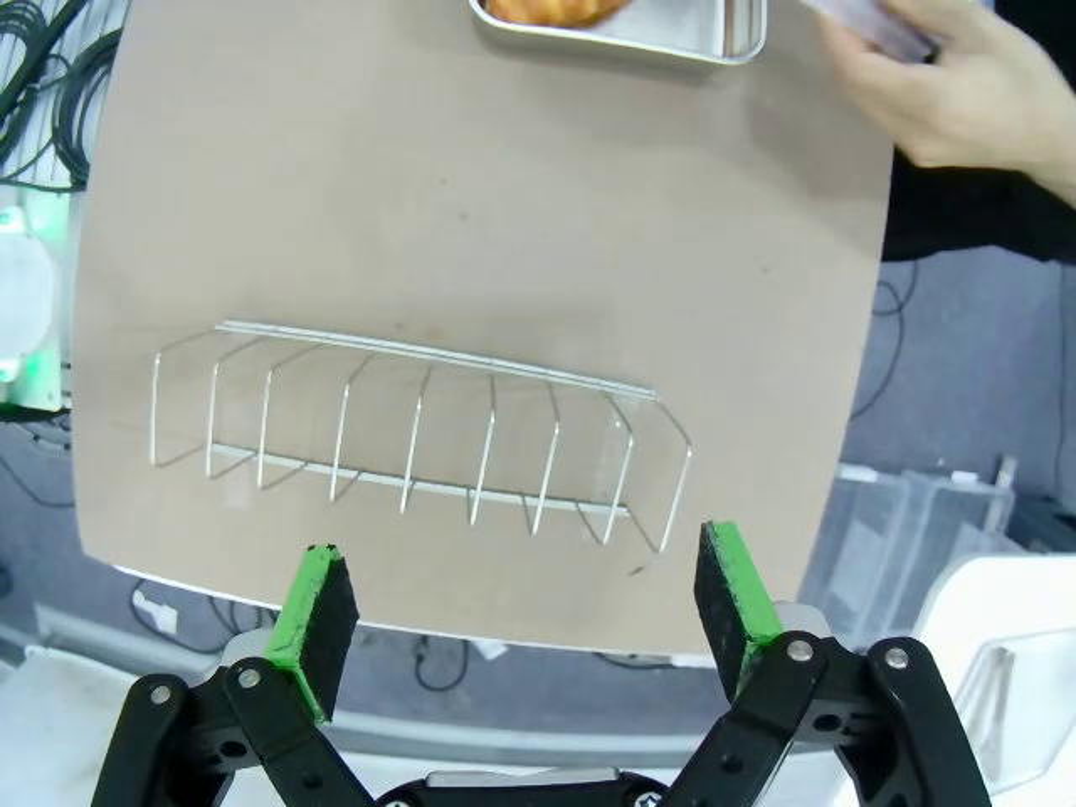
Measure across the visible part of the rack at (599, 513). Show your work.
Physical span ≈ 11.4 cm
Edge pixels: (406, 511), (432, 349)
Apparent span = sqrt((432 - 406)^2 + (511 - 349)^2) = 164 px
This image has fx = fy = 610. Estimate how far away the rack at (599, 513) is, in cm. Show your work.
Distance = focal length * physical span / apparent span = 610 * 11.4 / 164 = 42.4 cm
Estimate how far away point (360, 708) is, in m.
1.480
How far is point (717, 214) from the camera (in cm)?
38.9
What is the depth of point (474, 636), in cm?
44.0
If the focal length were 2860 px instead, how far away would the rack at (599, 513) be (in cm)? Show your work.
Distance = focal length * physical span / apparent span = 2860 * 11.4 / 164 = 198.8 cm
